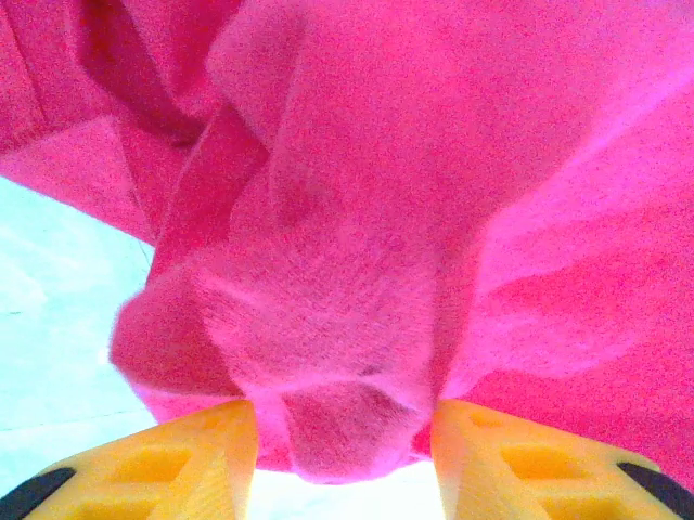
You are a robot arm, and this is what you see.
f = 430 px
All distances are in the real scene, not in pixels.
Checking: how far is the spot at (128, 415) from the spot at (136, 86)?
Roughly 129 mm
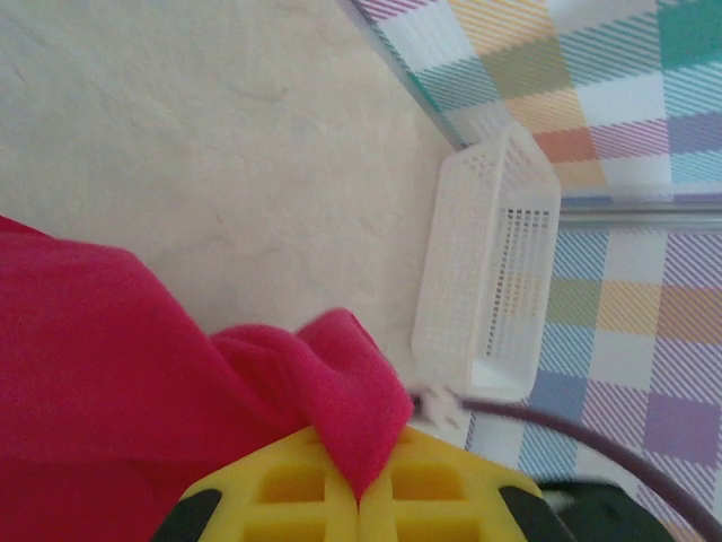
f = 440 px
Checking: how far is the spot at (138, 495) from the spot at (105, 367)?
Roughly 66 mm
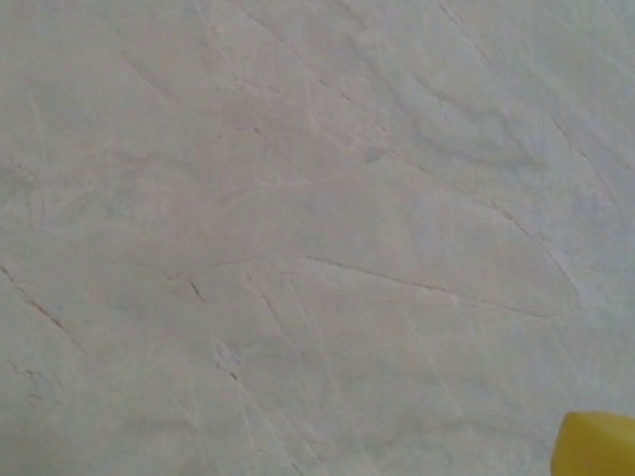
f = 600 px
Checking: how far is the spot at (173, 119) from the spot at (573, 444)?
Roughly 147 mm
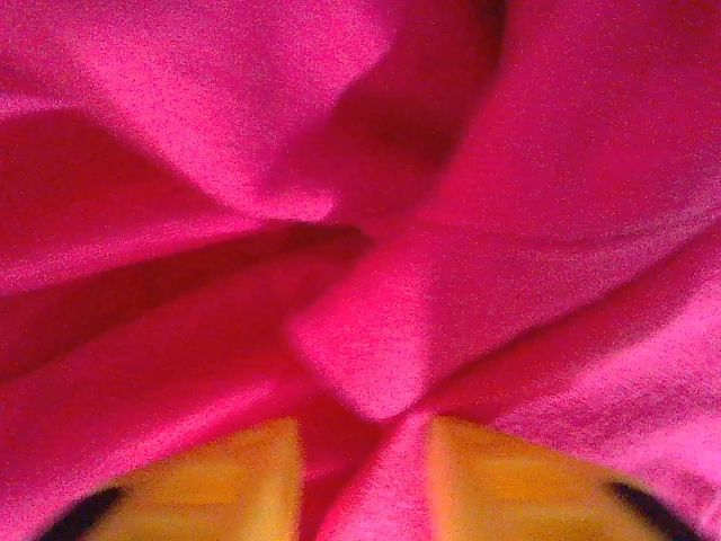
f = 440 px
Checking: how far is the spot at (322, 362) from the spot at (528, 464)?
Roughly 41 mm
